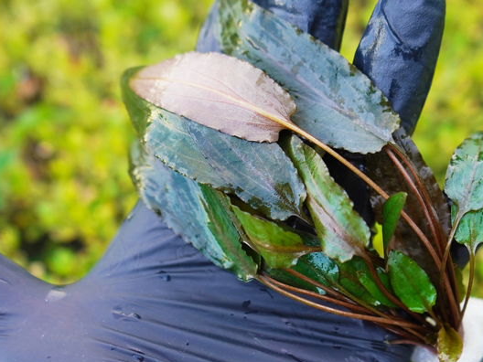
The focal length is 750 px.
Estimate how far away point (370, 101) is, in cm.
18.5
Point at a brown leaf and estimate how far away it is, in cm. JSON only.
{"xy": [217, 95], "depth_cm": 18.4}
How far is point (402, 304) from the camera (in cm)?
18.3
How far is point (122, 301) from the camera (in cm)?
19.1
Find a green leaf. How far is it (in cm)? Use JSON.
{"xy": [309, 77], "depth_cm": 19.0}
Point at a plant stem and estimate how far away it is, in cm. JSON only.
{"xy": [435, 230], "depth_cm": 18.1}
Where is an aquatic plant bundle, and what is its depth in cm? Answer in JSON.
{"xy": [285, 186], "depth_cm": 18.2}
